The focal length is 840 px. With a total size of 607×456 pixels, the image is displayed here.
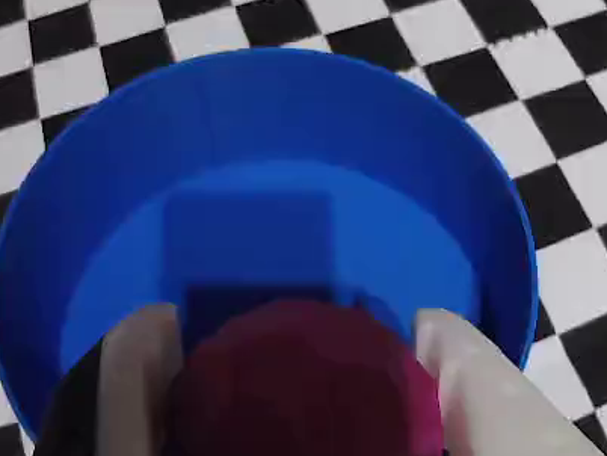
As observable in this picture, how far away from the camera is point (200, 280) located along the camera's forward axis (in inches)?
7.58

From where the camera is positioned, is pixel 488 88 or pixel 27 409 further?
pixel 488 88

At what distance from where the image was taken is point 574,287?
185 mm

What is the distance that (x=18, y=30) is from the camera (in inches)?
9.32

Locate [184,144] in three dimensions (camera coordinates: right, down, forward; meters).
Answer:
(-0.028, -0.020, 0.194)

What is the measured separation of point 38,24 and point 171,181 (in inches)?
3.13

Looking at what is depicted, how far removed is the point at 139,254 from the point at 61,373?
3.6 centimetres

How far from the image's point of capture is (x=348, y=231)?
0.641ft

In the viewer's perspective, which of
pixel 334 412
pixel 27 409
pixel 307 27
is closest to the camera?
pixel 334 412

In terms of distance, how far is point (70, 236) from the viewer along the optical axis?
0.18 meters

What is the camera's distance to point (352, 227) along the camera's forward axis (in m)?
0.20

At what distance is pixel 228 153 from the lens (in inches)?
7.91

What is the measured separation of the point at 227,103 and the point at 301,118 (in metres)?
0.02

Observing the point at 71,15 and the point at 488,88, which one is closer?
the point at 488,88

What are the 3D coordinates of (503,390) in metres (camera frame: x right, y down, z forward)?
(0.023, 0.019, 0.093)

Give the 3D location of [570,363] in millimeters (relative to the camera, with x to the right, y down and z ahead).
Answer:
(59, 31, 176)

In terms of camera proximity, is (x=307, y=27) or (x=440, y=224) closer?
(x=440, y=224)

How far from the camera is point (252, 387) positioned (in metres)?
0.10

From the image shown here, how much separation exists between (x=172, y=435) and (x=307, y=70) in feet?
0.33

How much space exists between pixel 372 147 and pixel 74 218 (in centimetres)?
7.0

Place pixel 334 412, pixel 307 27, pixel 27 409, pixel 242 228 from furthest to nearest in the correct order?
pixel 307 27, pixel 242 228, pixel 27 409, pixel 334 412

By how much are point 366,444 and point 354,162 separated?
11.5 cm

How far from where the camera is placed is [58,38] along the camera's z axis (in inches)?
9.19
